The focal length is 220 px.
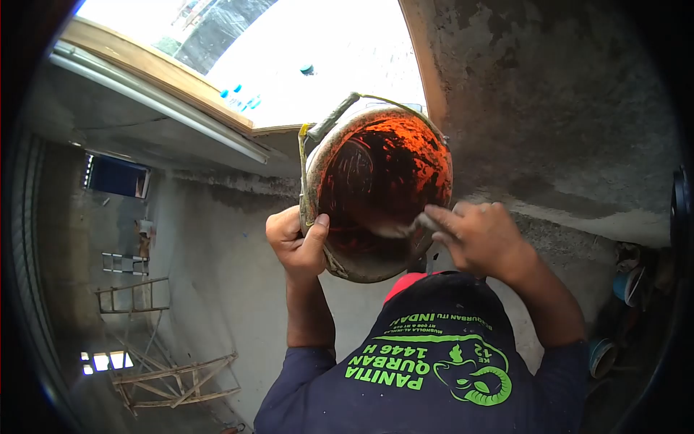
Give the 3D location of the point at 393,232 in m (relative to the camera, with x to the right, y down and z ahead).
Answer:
(0.078, 0.019, 0.367)

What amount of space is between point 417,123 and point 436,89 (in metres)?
0.13

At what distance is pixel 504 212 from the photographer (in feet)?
0.79

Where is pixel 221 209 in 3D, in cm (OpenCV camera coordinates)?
(-139.9, -12.8, 220.2)

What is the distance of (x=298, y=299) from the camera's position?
0.34m

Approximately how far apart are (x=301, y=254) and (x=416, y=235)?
0.855ft

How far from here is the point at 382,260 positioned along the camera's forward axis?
424 millimetres

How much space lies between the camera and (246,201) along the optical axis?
6.988ft

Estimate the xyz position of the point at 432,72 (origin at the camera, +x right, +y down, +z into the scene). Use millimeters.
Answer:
(149, -259, 304)

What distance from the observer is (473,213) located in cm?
24.8

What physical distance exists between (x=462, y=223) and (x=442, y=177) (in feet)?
0.53

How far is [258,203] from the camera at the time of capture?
6.738 ft

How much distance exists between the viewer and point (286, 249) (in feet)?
0.89

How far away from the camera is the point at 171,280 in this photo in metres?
2.42

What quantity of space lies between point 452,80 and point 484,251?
29.2 centimetres

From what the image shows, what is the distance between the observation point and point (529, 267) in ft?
0.70
